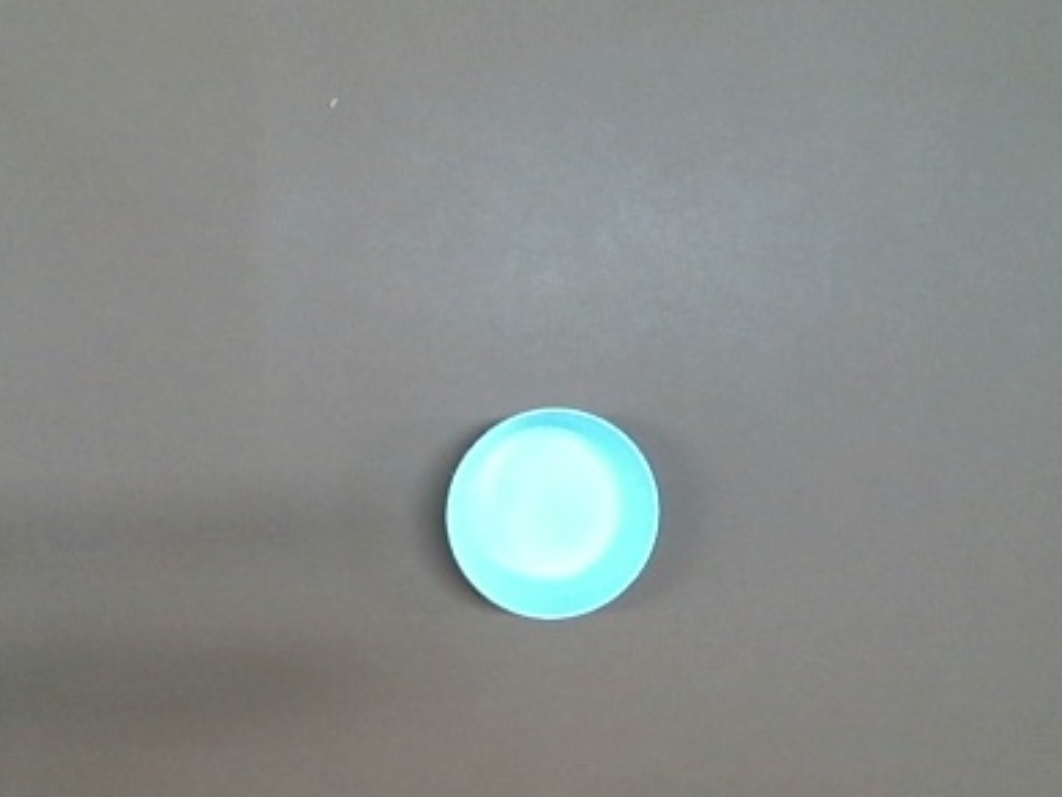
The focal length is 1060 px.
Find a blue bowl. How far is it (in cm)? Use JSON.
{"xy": [550, 503], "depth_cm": 62.6}
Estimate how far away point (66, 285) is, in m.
0.613
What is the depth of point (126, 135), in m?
0.600
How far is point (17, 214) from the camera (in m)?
0.607
